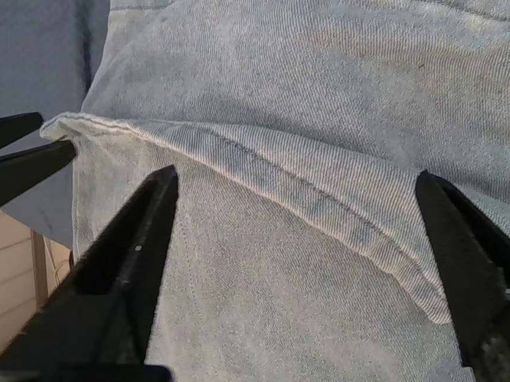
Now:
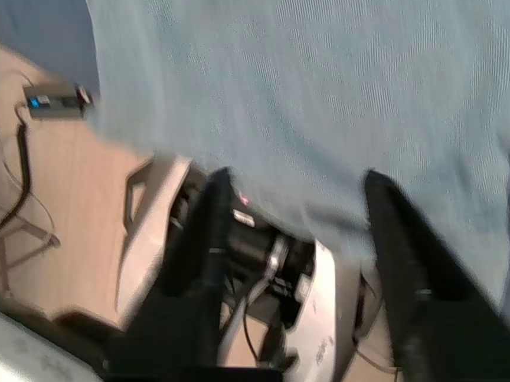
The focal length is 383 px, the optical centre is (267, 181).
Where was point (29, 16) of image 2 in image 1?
[64, 219]
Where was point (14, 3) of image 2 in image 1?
[52, 210]
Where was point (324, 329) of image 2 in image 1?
out of view
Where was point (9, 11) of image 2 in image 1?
[48, 215]
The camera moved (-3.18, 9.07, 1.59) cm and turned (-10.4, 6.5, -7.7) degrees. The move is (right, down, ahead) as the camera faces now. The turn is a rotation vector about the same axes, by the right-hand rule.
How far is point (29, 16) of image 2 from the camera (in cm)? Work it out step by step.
In image 1: (64, 219)
Lens distortion: small
Corrected for the turn = (64, 219) rotated by (10.4, -6.5, 7.7) degrees = (5, 117)
Parallax in y = 117 − 16 = 101 px
Pixels from centre = 117 − 181 = -64 px
Depth = (focal length × move down − pixels from centre × move ahead) / parallax = (383 × 9.07 − (-64) × 1.59) / 101 = (3473.81 − (-101.76)) / 101 = 3575.57 / 101 = 35.4 cm
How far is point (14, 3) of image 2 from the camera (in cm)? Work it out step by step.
In image 1: (52, 210)
Lens distortion: small
Corrected for the turn = (52, 210) rotated by (10.4, -6.5, 7.7) degrees = (-9, 105)
Parallax in y = 105 − 3 = 102 px
Pixels from centre = 105 − 181 = -76 px
Depth = (focal length × move down − pixels from centre × move ahead) / parallax = (383 × 9.07 − (-76) × 1.59) / 102 = (3473.81 − (-120.84)) / 102 = 3594.65 / 102 = 35.2 cm
